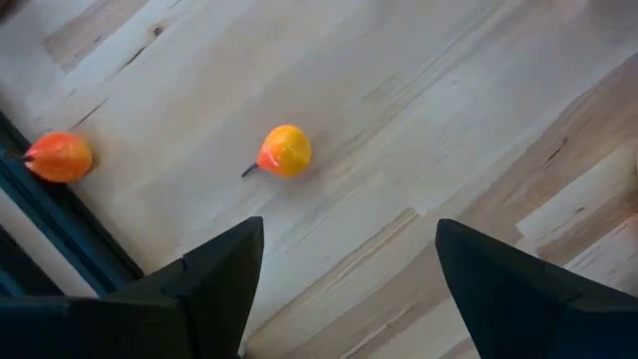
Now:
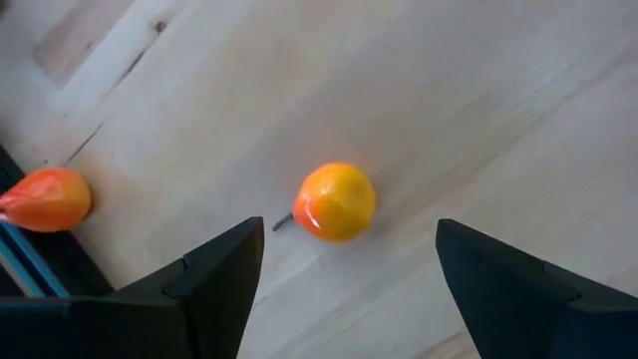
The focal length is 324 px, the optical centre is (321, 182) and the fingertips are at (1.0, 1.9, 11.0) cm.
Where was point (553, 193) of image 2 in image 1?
[419, 146]
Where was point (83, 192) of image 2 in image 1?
[86, 153]
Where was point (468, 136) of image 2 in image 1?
[370, 111]
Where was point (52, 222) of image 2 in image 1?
[62, 175]
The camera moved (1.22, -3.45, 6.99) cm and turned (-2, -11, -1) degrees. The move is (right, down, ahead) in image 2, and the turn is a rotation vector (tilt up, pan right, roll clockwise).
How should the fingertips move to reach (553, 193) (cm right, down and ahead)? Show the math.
Match in image 1: (419, 146)
Lens distortion: small
Corrected for the turn = (419, 146) rotated by (2, 11, 1) degrees = (494, 133)
Parallax in y = 133 − 193 = -60 px
Pixels from centre = 133 − 182 = -49 px
Depth = (focal length × move down − pixels from centre × move ahead) / parallax = (324 × (-3.45) − (-49) × 6.99) / (-60) = (-1117.8 − (-342.51)) / (-60) = -775.29 / (-60) = 12.9 cm
Right of the camera ≈ 9.4 cm
Down from the camera ≈ 0.5 cm
Offset = (right, down, depth) − fingertips = (9.4, 0.5, 12.9) − (1.0, 1.9, 11.0) = (8.4, -1.4, 1.9) cm
Between the fingers? no
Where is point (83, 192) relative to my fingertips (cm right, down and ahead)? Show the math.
Match in image 1: (86, 153)
Lens distortion: small
Corrected for the turn = (86, 153) rotated by (2, 11, 1) degrees = (170, 142)
Parallax in x = 170 − 83 = 87 px
Pixels from centre = 170 − 321 = -151 px
Depth = (focal length × move right − pixels from centre × move ahead) / parallax = (324 × 1.22 − (-151) × 6.99) / 87 = (395.28 − (-1055.49)) / 87 = 1450.77 / 87 = 16.7 cm
Right of the camera ≈ -12.4 cm
Down from the camera ≈ 0.6 cm
Offset = (right, down, depth) − fingertips = (-12.4, 0.6, 16.7) − (1.0, 1.9, 11.0) = (-13.4, -1.3, 5.7) cm
Between the fingers? no
